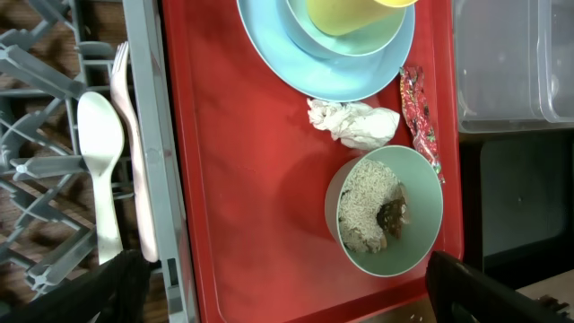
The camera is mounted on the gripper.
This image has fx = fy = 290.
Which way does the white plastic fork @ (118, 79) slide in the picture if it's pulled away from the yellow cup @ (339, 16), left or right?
left
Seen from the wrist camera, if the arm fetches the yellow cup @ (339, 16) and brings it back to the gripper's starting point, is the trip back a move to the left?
yes
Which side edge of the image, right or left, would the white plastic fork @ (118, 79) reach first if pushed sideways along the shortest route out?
left
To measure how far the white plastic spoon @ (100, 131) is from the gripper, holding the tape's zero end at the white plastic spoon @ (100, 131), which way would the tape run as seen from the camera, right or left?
right
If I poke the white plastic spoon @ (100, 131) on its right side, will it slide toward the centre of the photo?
no
